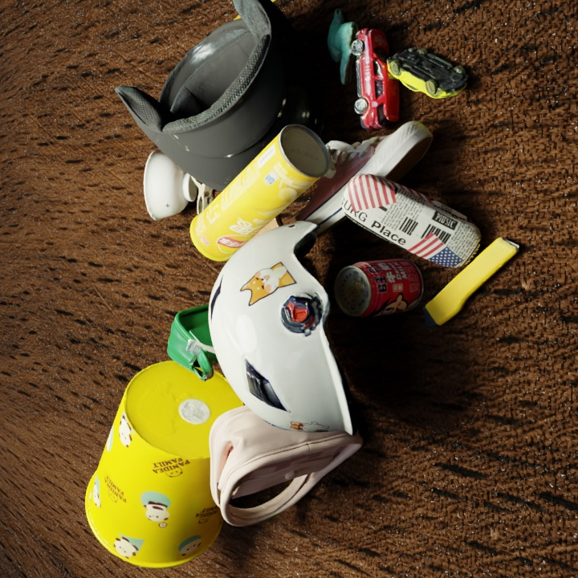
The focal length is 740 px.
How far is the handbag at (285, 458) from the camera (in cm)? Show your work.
Edge pixels: (208, 443), (361, 442)
Physical span parallel to the image plane ≈ 21.0 cm
Span in pixels = √((361 − 208)² + (443 − 442)²) = 153 px
Depth = focal length × physical span ÷ span in pixels = 740 × 21.0 ÷ 153 = 101.6 cm
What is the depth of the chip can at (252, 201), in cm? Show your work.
Edge pixels: (319, 136), (201, 254)
Physical span parallel to the image plane ≈ 20.1 cm
Span in pixels = √((319 − 201)² + (254 − 136)²) = 167 px
Depth = focal length × physical span ÷ span in pixels = 740 × 20.1 ÷ 167 = 89.1 cm
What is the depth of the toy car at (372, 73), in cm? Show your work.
Edge pixels: (371, 28), (378, 129)
Physical span parallel to the image plane ≈ 12.2 cm
Span in pixels = √((378 − 371)² + (129 − 28)²) = 101 px
Depth = focal length × physical span ÷ span in pixels = 740 × 12.2 ÷ 101 = 89.4 cm
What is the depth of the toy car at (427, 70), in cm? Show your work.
Edge pixels: (390, 57), (462, 90)
Physical span parallel to the image plane ≈ 9.0 cm
Span in pixels = √((462 − 390)² + (90 − 57)²) = 79 px
Depth = focal length × physical span ÷ span in pixels = 740 × 9.0 ÷ 79 = 84.3 cm
